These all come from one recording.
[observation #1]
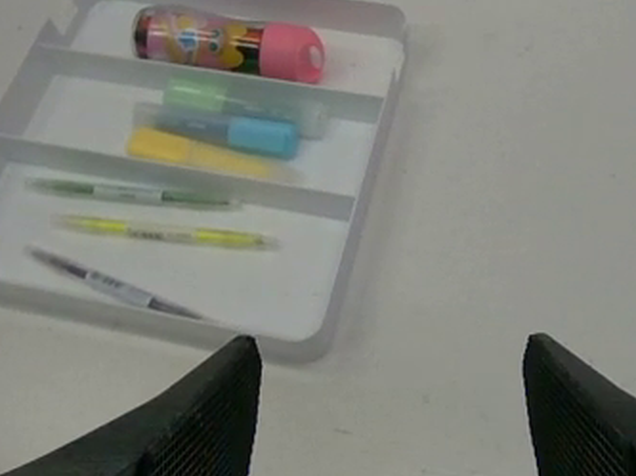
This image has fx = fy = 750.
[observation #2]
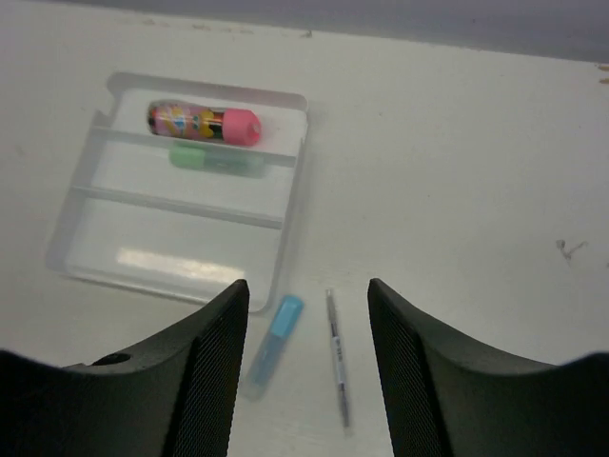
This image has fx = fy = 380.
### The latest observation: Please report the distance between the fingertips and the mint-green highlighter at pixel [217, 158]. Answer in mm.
That's about 343 mm.

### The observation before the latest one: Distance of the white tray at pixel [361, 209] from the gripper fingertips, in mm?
My estimate: 343 mm.

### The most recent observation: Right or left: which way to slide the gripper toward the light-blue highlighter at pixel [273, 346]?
Pretty sure it's left.

